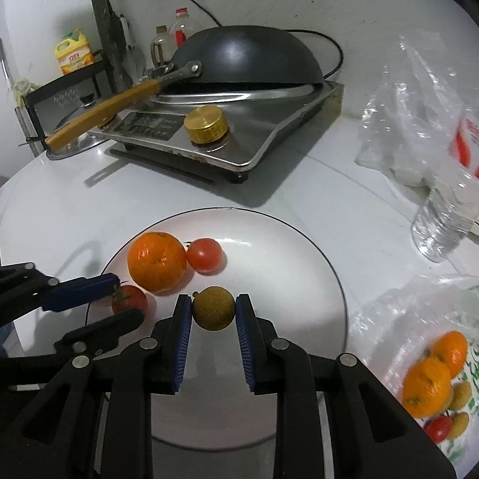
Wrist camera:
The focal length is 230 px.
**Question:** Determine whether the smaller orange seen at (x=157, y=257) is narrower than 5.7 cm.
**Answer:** Yep

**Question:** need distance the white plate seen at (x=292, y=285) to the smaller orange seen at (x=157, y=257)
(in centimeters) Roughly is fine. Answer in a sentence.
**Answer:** The distance of the white plate seen at (x=292, y=285) from the smaller orange seen at (x=157, y=257) is about 10 cm.

